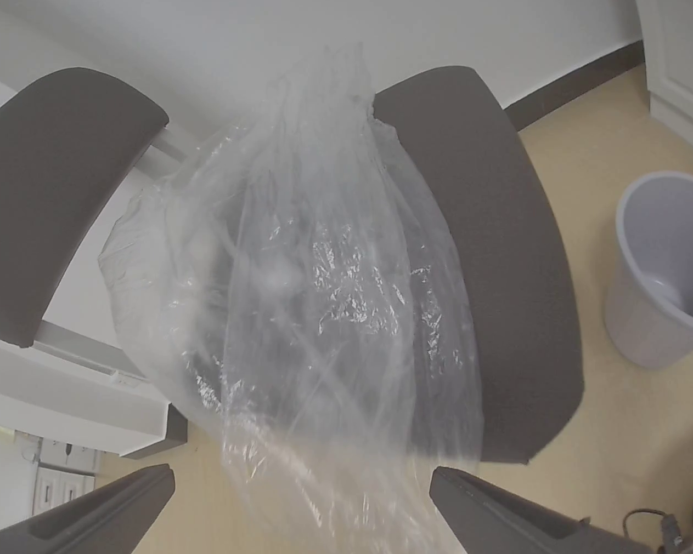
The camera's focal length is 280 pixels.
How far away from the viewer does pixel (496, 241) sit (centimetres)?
15.9 cm.
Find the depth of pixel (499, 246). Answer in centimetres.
15.7 cm.
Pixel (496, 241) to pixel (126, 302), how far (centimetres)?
24.6 cm.
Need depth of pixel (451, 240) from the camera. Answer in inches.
6.8 in.
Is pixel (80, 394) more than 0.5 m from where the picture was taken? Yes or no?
Yes.
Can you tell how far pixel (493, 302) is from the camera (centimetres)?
14.1 cm.
